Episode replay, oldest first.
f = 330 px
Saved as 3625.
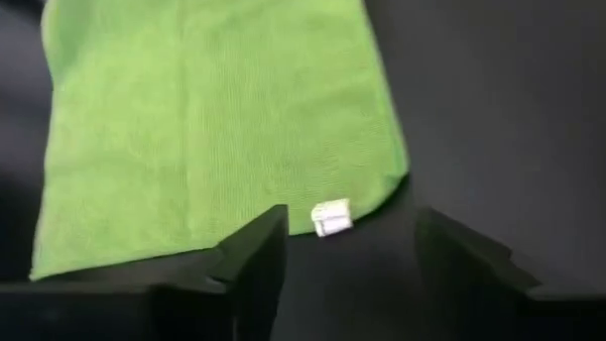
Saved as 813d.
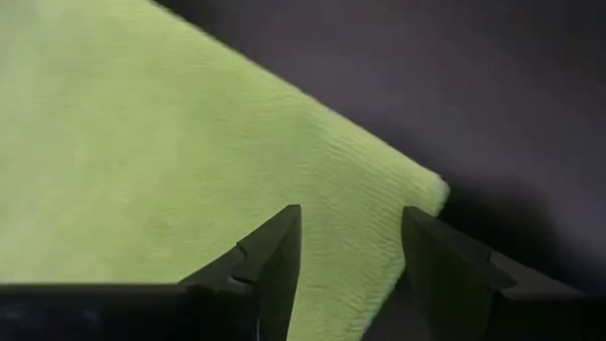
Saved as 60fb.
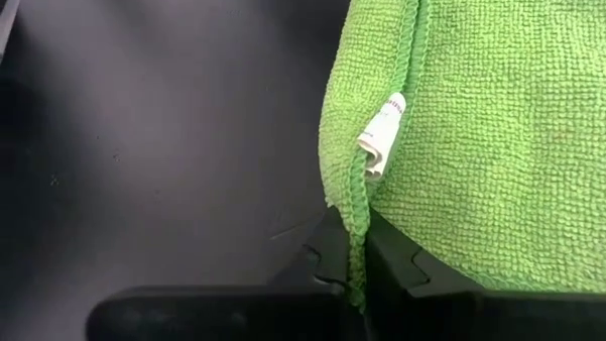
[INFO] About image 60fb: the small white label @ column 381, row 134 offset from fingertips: Right: 0.6 centimetres; up: 3.0 centimetres; back: 0.7 centimetres.
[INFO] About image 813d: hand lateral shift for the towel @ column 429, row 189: Right: 2.9 centimetres.
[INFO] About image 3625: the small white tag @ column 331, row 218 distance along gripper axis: 7.9 centimetres.
